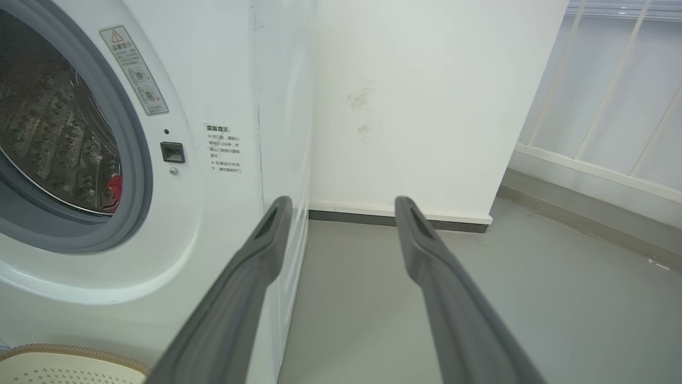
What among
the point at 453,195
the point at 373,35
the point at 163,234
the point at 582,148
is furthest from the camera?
the point at 582,148

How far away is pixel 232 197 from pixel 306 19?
362 mm

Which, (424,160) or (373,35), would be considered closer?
(373,35)

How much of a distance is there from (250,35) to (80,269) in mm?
430

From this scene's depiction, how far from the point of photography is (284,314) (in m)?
0.529

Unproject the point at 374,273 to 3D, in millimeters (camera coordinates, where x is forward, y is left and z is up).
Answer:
(817, -107, -262)

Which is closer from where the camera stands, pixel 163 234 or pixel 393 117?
pixel 163 234

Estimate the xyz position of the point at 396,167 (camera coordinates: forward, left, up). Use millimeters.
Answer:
(943, -199, 78)

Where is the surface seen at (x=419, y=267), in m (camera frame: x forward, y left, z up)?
(0.087, -0.026, -0.026)

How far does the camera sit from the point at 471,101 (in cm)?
83.5

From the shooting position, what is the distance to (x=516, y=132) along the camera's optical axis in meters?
0.869

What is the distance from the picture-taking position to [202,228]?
1.004 feet

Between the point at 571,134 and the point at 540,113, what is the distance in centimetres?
17.5

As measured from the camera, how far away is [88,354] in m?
0.397

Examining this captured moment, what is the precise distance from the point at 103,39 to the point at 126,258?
284 mm

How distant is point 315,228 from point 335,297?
326 mm

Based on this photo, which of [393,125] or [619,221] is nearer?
[393,125]

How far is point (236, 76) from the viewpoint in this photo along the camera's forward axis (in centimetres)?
22.8

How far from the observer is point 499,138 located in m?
0.886

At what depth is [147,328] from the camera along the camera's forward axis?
1.328ft

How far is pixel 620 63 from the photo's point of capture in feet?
3.446

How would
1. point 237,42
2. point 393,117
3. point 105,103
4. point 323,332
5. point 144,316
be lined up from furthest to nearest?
1. point 393,117
2. point 323,332
3. point 144,316
4. point 105,103
5. point 237,42

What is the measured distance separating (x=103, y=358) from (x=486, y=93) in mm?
1098
